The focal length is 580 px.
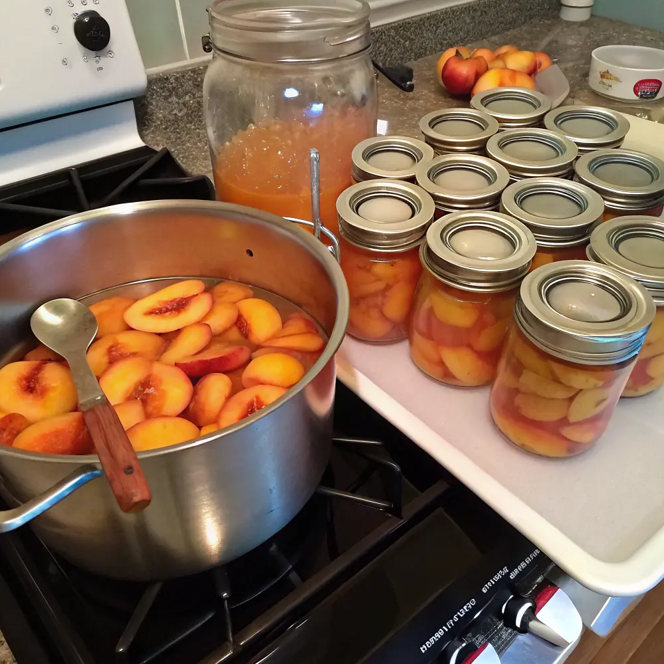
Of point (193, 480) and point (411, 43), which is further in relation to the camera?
point (411, 43)

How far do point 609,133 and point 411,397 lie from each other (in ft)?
1.33

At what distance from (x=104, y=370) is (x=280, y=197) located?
278mm

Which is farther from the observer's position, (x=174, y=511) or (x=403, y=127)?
(x=403, y=127)

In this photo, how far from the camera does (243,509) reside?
0.39 m

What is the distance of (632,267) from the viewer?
49cm

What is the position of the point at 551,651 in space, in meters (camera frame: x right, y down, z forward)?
(0.22, 0.31, 0.57)

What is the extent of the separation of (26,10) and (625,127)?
719 mm

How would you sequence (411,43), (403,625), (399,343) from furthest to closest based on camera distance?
1. (411,43)
2. (399,343)
3. (403,625)

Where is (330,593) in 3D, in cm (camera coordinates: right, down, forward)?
(0, 19, 43)

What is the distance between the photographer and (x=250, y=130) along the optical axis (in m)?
0.68

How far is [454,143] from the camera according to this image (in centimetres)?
65

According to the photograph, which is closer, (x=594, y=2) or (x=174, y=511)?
(x=174, y=511)

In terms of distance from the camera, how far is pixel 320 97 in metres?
0.66

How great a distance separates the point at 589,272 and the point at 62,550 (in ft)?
1.50

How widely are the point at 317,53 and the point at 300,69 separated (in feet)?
0.08

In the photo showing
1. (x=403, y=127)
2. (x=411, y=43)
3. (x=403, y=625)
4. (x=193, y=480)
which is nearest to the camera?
(x=193, y=480)

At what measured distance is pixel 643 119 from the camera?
0.81 meters

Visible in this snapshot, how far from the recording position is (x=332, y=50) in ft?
2.02

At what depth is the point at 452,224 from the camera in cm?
54

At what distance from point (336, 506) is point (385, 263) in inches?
9.1

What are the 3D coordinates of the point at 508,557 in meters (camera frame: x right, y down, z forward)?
(0.14, 0.18, 0.46)

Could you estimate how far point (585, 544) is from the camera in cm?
44
